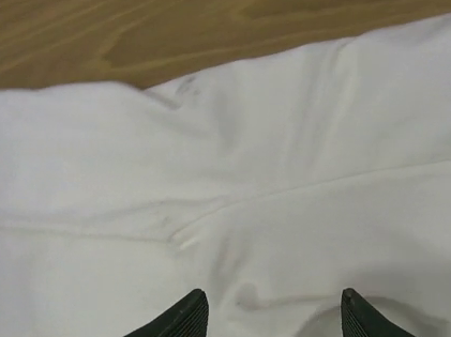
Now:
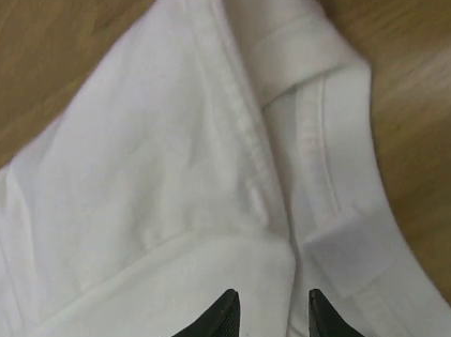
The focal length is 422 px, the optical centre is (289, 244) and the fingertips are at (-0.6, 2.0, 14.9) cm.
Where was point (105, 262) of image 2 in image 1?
[414, 152]
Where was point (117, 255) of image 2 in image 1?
[429, 150]
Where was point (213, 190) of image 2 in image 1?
out of view
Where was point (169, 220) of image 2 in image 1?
out of view
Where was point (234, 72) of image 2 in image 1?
out of view
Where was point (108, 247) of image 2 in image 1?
[426, 141]
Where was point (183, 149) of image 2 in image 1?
out of view
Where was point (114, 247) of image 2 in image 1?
[432, 143]
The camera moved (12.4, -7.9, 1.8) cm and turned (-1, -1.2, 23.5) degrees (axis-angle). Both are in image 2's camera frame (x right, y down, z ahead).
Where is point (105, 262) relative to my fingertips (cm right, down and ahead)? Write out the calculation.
In image 1: (414, 152)
Lens distortion: small
Without the rotation = (414, 152) rotated by (1, 1.2, -23.5) degrees = (375, 99)
Disparity in x = 375 - 105 = 270 px
Pixels from centre = 375 - 289 = 86 px
Depth = (focal length * move right - pixels from centre * move ahead) / disparity = (422 * 12.4 - 86 * 1.8) / 270 = (5232.8 - 154.8) / 270 = 5078 / 270 = 18.8 cm
Right of the camera = (x - centre x) * depth / focal length = (105 - 289) * 18.8 / 422 = -8.2 cm
Down from the camera = (y - centre y) * depth / focal length = (262 - 244) * 18.8 / 422 = 0.8 cm
From the fingertips = (right, down, depth) - fingertips = (-8.2, 0.8, 18.8) - (-0.6, 2.0, 14.9) = (-7.6, -1.2, 3.9) cm
Between the fingers? no
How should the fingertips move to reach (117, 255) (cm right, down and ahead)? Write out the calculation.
In image 1: (429, 150)
Lens distortion: small
Without the rotation = (429, 150) rotated by (1, 1.2, -23.5) degrees = (388, 91)
Disparity in x = 388 - 117 = 271 px
Pixels from centre = 388 - 289 = 99 px
Depth = (focal length * move right - pixels from centre * move ahead) / disparity = (422 * 12.4 - 99 * 1.8) / 271 = (5232.8 - 178.2) / 271 = 5054.6 / 271 = 18.7 cm
Right of the camera = (x - centre x) * depth / focal length = (117 - 289) * 18.7 / 422 = -7.6 cm
Down from the camera = (y - centre y) * depth / focal length = (255 - 244) * 18.7 / 422 = 0.5 cm
From the fingertips = (right, down, depth) - fingertips = (-7.6, 0.5, 18.7) - (-0.6, 2.0, 14.9) = (-7.0, -1.5, 3.8) cm
Between the fingers? no
